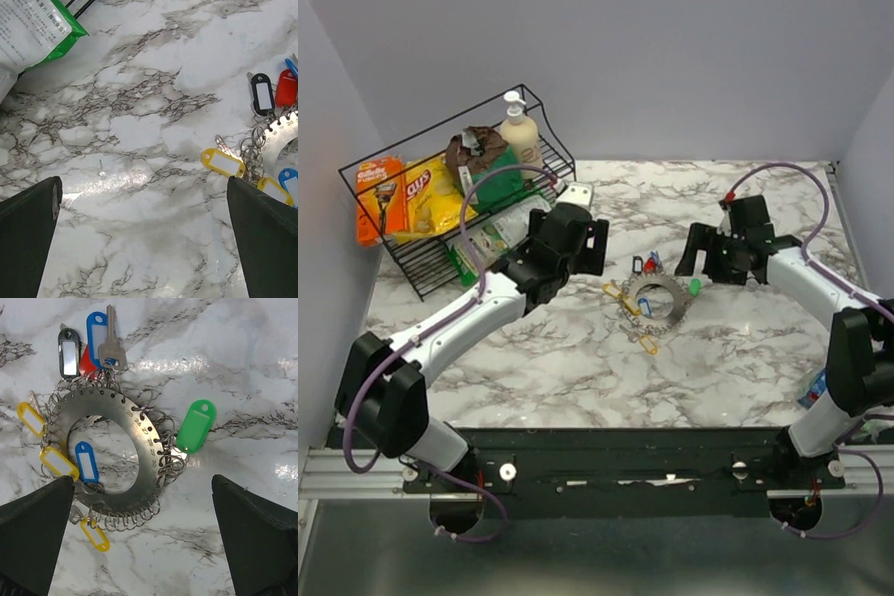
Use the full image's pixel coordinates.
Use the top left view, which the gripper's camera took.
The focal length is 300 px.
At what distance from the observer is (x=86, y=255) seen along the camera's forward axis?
318mm

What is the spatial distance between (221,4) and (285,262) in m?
0.337

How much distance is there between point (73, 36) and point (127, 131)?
112mm

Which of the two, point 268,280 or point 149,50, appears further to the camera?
point 149,50

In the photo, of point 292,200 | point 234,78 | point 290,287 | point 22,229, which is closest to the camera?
point 290,287

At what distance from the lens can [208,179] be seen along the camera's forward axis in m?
0.322

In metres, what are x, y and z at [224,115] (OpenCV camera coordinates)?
(0.085, -0.037, 0.331)

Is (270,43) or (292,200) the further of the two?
(270,43)

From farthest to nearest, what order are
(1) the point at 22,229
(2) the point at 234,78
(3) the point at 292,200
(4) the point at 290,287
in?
(2) the point at 234,78
(3) the point at 292,200
(1) the point at 22,229
(4) the point at 290,287

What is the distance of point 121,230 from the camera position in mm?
320

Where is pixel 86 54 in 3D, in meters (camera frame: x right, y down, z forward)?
(-0.074, -0.110, 0.348)

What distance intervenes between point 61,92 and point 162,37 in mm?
134

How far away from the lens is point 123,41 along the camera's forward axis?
0.348 meters

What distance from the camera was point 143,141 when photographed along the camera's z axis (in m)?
0.331

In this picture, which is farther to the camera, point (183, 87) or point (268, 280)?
point (183, 87)

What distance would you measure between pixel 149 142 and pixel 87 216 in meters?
0.105

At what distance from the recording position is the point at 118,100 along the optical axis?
1.112 feet

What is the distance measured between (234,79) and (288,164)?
0.112m

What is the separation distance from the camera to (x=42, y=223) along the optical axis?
0.128 metres

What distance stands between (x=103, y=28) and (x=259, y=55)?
186mm

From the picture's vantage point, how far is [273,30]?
0.341 meters

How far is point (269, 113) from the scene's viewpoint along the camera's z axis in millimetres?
325

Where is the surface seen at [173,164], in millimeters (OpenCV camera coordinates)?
(27, 17, 326)
